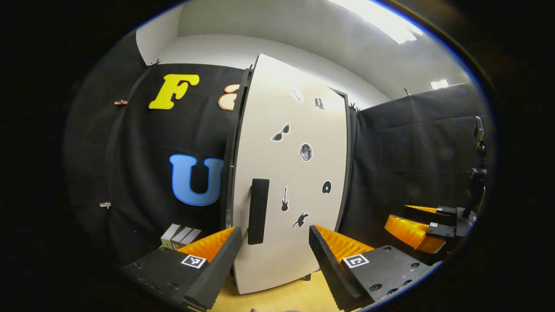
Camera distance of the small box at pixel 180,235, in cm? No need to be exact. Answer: 41 cm.
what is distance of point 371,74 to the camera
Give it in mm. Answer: 1333 mm.
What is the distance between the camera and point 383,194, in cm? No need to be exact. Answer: 84 cm.
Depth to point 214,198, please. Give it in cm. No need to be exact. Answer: 73 cm.
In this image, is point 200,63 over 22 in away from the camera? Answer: Yes.
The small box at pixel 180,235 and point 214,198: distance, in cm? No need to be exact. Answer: 34 cm.
